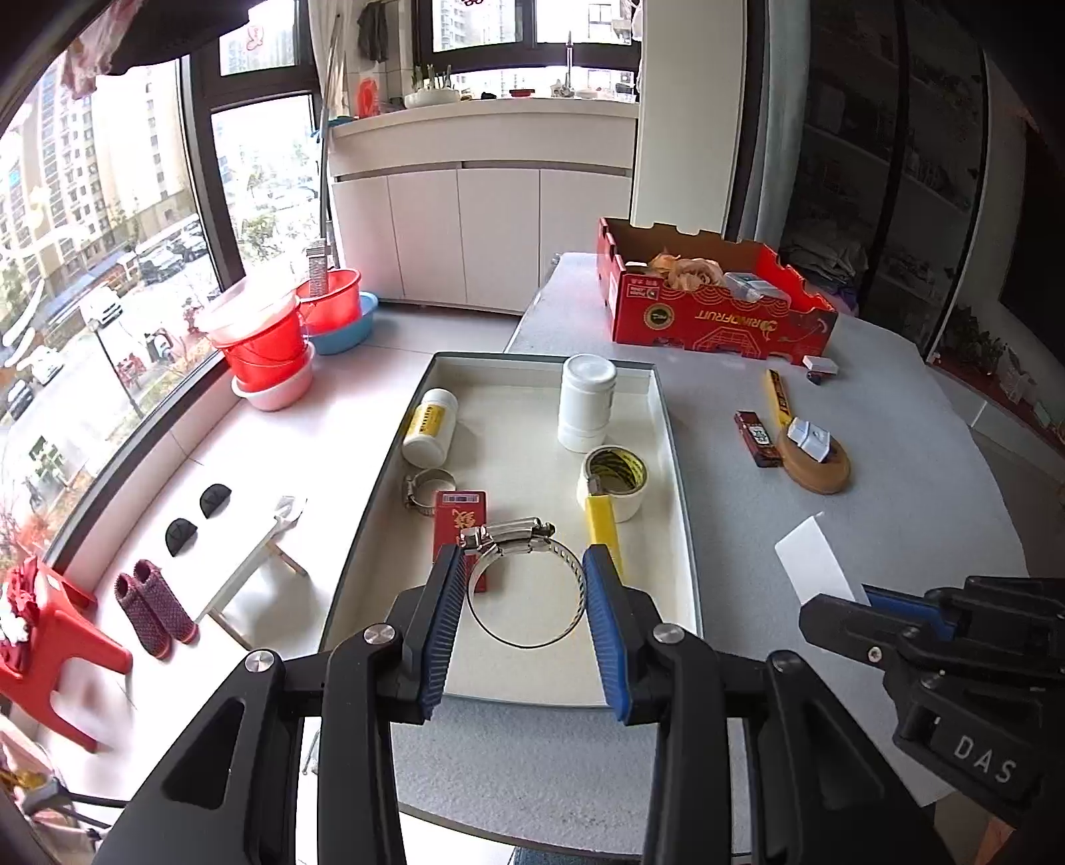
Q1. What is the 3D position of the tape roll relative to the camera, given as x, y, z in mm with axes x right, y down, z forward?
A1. (72, 12, 298)

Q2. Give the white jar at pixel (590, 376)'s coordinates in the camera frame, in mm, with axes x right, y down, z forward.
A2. (47, -54, 279)

